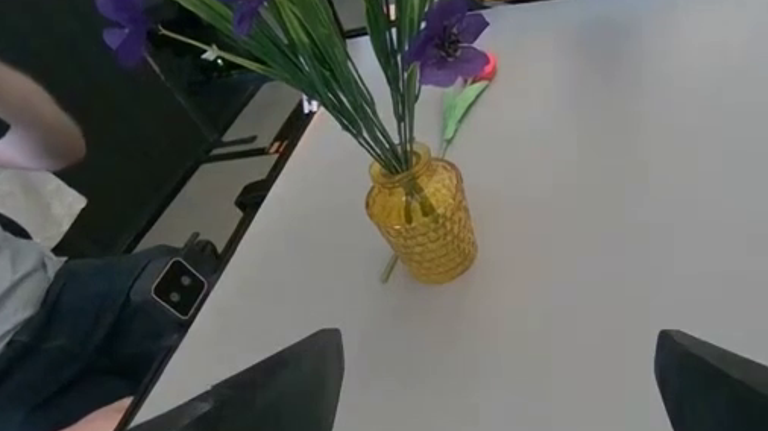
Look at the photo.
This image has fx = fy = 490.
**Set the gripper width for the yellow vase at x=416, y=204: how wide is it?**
0.064 m.

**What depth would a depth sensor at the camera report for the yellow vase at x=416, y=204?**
0.337 m.

